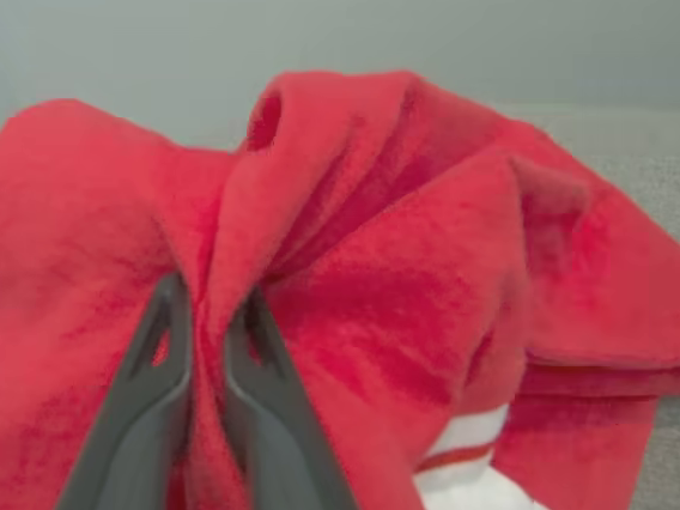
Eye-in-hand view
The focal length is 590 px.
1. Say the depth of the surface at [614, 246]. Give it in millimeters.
It's roughly 192 mm from the lens.
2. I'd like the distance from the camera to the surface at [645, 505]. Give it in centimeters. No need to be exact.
Close to 19 cm.
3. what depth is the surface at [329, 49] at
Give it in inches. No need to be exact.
It's 24 in away.
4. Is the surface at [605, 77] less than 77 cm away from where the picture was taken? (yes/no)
Yes.
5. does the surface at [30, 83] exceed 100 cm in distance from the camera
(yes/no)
No.
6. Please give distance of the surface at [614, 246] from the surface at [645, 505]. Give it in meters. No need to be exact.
About 0.08 m, straight-line.
